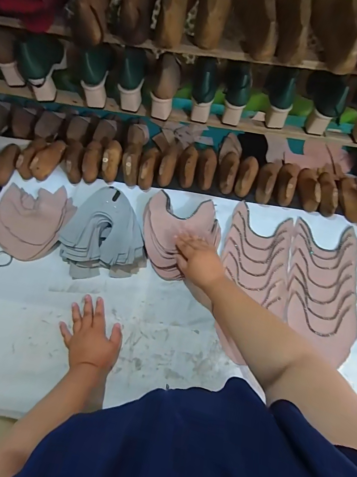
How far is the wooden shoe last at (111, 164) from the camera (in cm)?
76.5
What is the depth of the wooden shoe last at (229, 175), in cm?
76.1
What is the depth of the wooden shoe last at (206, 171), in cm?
76.0
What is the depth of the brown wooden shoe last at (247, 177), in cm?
75.6
